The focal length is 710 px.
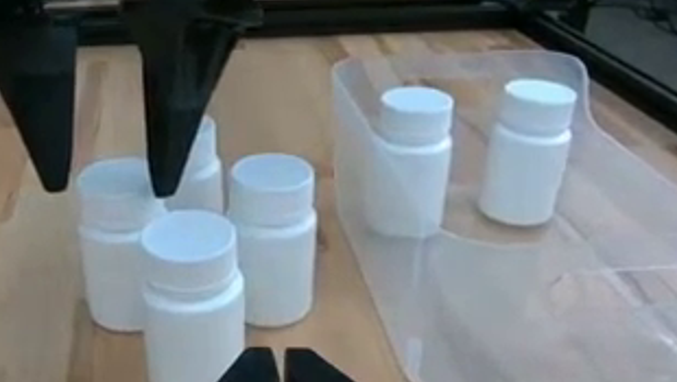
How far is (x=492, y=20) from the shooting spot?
78.5cm

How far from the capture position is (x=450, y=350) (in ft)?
0.891

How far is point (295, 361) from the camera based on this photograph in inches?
3.92

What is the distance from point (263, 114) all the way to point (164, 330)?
1.042ft

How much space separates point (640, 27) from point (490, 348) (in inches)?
170.21

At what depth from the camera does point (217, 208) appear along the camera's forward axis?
354 millimetres

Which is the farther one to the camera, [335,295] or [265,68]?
[265,68]

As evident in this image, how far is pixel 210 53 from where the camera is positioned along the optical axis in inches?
11.01

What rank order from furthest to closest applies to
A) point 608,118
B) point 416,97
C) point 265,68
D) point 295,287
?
1. point 265,68
2. point 608,118
3. point 416,97
4. point 295,287

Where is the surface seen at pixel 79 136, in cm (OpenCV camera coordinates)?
(-18.8, -4.0, 50.2)

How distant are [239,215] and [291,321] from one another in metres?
0.059

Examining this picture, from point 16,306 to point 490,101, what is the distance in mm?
278

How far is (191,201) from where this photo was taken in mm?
339

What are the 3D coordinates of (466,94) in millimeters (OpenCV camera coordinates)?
(69, -53, 423)

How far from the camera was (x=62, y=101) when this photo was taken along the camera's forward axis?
0.305 metres

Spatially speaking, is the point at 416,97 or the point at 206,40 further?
the point at 416,97

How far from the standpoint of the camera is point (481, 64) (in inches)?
16.42
